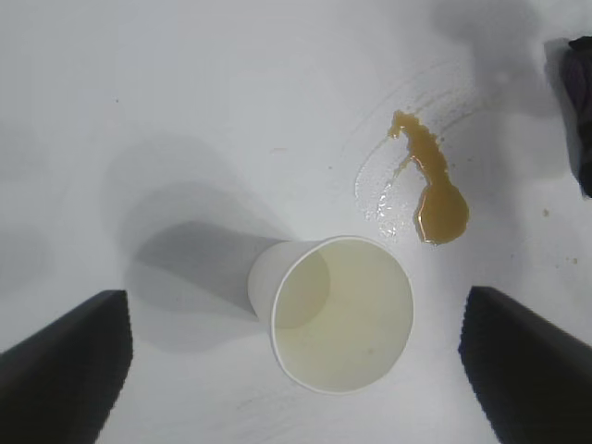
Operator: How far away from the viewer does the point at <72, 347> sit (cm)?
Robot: The point at <72, 347> sits about 9.4 cm away.
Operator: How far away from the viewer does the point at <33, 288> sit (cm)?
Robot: The point at <33, 288> sits about 22.3 cm away.
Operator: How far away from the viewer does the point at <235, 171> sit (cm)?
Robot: The point at <235, 171> sits about 25.6 cm away.
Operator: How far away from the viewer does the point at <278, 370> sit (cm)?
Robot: The point at <278, 370> sits about 26.8 cm away.
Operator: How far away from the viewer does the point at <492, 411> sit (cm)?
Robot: The point at <492, 411> sits about 10.9 cm away.
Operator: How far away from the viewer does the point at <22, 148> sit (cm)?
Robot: The point at <22, 148> sits about 22.0 cm away.
